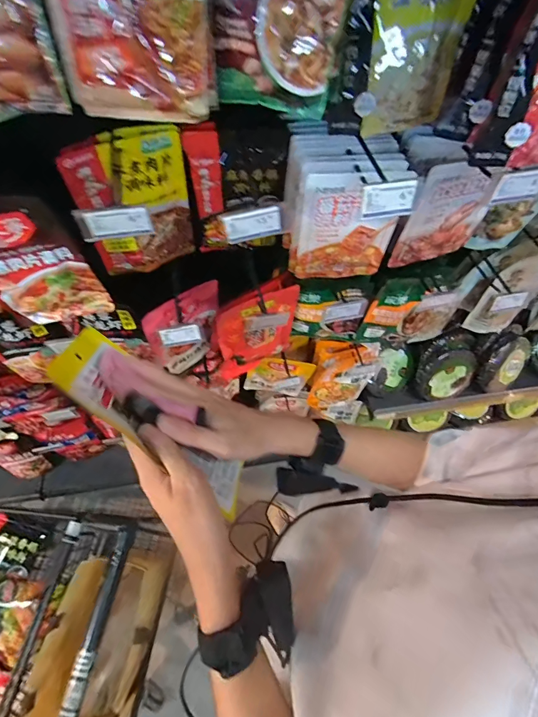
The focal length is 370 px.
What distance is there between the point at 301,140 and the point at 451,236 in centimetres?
31.6

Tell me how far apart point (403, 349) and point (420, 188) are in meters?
0.802

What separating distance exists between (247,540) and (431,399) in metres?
0.717

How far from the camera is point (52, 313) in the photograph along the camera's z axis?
1.946 feet

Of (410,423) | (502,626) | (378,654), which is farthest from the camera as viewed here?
(410,423)

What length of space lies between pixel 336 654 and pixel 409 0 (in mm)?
630

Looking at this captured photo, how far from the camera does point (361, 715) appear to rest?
246 mm

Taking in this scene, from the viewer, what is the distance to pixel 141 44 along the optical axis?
0.303 m

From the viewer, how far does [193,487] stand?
0.327 meters

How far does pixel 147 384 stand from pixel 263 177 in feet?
1.265

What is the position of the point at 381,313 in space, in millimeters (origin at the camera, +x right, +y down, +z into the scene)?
(239, -100, 791)

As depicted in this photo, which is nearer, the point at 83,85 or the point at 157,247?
the point at 83,85

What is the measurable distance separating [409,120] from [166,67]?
30.4cm

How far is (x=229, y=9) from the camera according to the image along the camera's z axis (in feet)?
0.991

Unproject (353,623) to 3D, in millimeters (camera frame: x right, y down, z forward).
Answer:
(71, 224, 329)

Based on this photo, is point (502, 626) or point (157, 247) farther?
point (157, 247)

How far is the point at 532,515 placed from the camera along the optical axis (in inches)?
10.58

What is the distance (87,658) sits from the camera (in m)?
0.483

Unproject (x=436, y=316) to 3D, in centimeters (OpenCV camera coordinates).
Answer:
(41.4, -10.8, 92.2)

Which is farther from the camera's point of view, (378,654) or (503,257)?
(503,257)

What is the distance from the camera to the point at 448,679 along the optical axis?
217 mm

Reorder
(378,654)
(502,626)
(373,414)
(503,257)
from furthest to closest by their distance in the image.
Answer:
(373,414)
(503,257)
(378,654)
(502,626)

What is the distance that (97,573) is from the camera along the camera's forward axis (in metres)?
0.773
